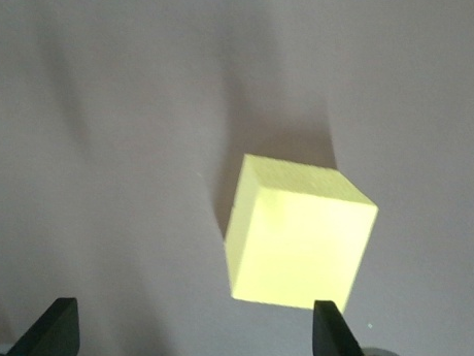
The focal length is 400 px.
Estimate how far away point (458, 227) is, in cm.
26.8
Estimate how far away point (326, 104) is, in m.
0.239
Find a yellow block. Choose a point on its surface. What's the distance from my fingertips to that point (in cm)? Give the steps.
Where the fingertips would meet: at (195, 322), depth ≈ 16.4 cm
Yellow block: at (301, 223), depth ≈ 19.5 cm
Ahead = object depth - fingertip depth = 19.5 - 16.4 = 3.1 cm
Right of the fingertips ≈ 5.0 cm
Down from the fingertips ≈ -3.7 cm
Straight-line distance = √(ahead² + right² + down²) = √(3.1² + 5.0² + (-3.7)²) = 6.9 cm
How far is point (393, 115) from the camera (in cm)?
24.3
